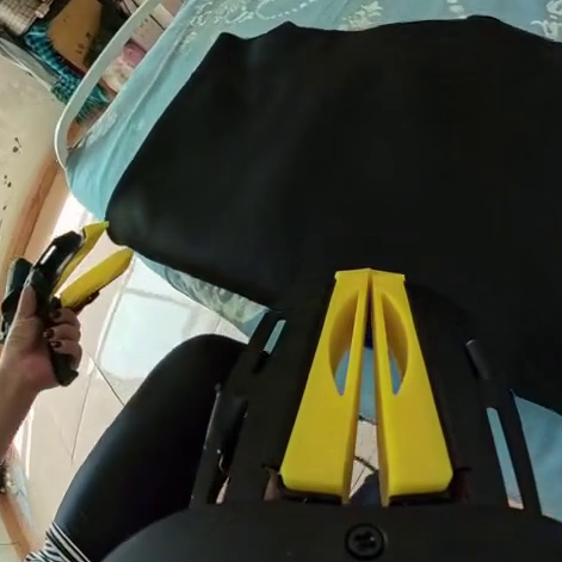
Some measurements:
In the comparison between the spot at pixel [167, 436] and the spot at pixel [451, 263], the closer to the camera is the spot at pixel [451, 263].
The Euclidean distance from the spot at pixel [409, 222] to the spot at pixel [156, 164] measures 38.4 centimetres.
The distance separating the spot at pixel [191, 82] and the spot at pixel [167, 436] is roughly 52.1 centimetres.
Seen from the camera, of the spot at pixel [156, 164] and the spot at pixel [247, 29] the further one is the spot at pixel [247, 29].
